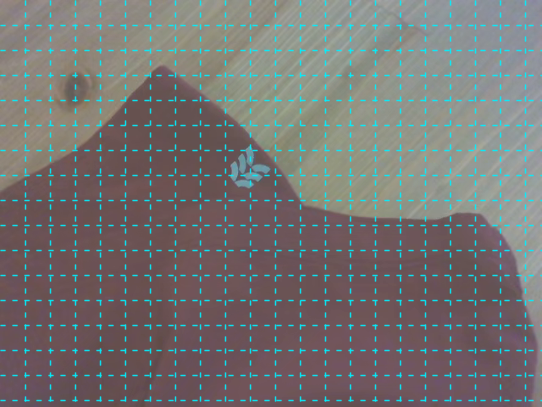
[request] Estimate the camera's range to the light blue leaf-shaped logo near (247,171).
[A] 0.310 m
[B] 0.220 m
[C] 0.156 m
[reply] B
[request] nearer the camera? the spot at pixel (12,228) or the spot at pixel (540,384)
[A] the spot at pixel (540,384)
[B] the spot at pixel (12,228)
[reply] A
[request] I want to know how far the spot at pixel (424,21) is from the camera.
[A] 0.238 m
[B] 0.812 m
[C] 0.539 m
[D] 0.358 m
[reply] A
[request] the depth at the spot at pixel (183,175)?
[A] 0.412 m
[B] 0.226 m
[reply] B
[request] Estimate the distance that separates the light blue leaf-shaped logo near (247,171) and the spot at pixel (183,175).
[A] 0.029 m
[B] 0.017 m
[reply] A
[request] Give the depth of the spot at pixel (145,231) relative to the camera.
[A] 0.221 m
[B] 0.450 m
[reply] A
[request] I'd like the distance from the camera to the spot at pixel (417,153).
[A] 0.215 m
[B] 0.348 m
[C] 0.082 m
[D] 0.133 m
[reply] A
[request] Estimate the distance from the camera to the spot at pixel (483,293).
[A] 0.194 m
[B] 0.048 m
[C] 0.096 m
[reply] A
